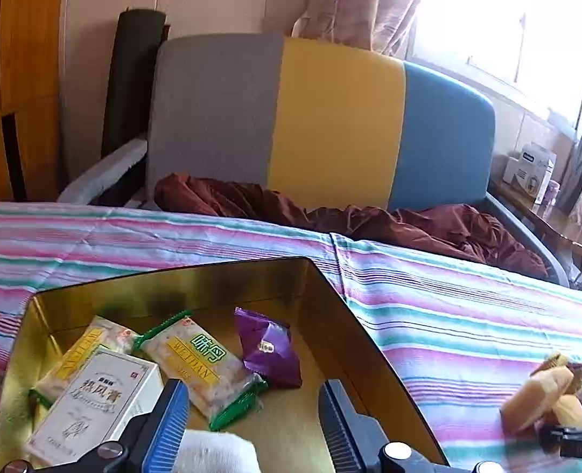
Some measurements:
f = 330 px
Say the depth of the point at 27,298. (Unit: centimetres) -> Around 28.1 cm.
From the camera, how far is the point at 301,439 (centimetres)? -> 21.3 cm or so.
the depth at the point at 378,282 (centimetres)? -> Approximately 41.7 cm.
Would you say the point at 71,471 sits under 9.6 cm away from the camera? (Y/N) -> Y
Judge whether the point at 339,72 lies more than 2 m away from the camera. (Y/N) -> N
